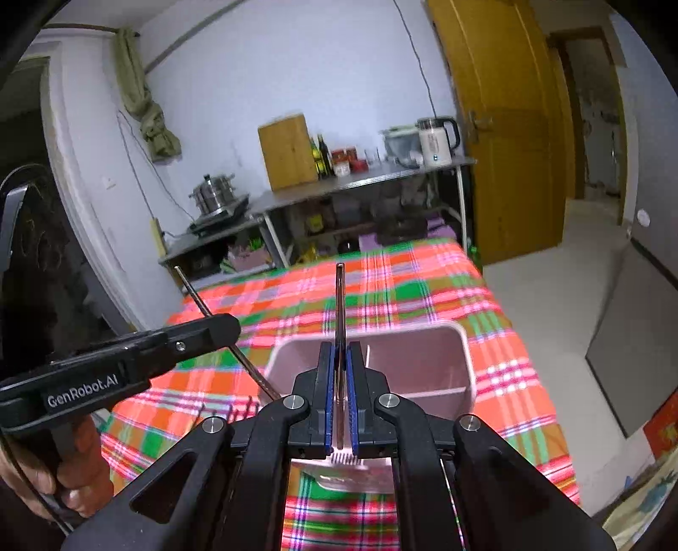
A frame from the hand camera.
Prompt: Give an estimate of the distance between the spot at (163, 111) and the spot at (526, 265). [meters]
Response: 2.644 m

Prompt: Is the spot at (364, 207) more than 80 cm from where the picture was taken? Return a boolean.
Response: True

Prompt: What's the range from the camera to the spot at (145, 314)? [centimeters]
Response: 116.9 cm

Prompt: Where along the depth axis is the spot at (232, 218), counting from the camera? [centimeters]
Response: 125.3 cm

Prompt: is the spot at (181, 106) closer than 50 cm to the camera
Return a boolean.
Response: False

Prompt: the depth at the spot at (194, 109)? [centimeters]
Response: 123.1 cm

